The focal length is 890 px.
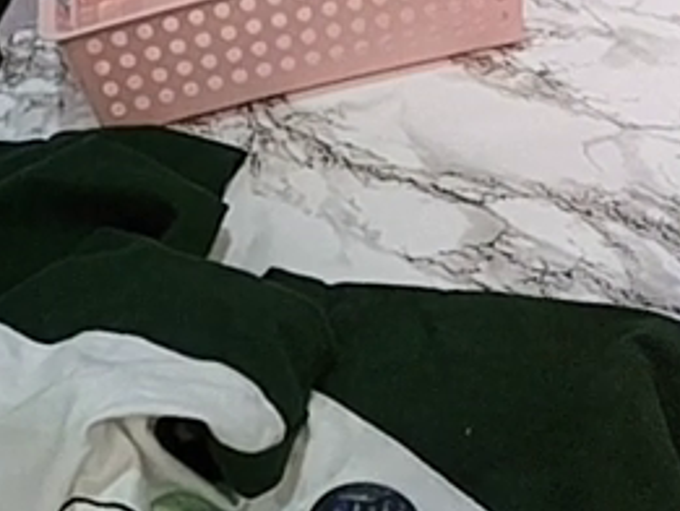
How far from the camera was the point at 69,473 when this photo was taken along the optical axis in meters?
0.28

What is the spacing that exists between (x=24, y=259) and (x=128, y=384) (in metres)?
0.16

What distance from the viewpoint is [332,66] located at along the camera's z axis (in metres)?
0.53

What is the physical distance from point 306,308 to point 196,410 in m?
0.08

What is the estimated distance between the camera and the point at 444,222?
0.44 m

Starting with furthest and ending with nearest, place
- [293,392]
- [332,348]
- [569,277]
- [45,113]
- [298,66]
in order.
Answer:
[45,113], [298,66], [569,277], [332,348], [293,392]

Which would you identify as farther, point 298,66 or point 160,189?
point 298,66

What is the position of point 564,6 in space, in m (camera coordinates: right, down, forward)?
(0.154, -0.167, 0.576)

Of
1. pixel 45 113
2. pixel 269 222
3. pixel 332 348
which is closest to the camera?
pixel 332 348

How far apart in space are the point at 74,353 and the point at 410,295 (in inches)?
6.20

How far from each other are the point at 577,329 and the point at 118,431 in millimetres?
201

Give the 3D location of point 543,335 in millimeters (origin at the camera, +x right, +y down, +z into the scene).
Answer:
(89, 33, 381)

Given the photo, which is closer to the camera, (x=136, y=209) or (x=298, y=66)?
(x=136, y=209)

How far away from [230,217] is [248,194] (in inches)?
0.74

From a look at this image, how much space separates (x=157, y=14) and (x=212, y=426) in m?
0.27

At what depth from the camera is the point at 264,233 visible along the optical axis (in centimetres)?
45.4

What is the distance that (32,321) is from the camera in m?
0.36

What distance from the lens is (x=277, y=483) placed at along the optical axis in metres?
0.33

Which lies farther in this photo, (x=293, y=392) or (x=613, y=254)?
(x=613, y=254)

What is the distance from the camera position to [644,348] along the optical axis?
357 mm

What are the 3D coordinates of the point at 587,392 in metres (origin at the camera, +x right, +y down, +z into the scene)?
(0.100, 0.052, 0.346)

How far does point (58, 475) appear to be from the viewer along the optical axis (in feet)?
0.91

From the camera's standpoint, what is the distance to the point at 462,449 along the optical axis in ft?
1.13
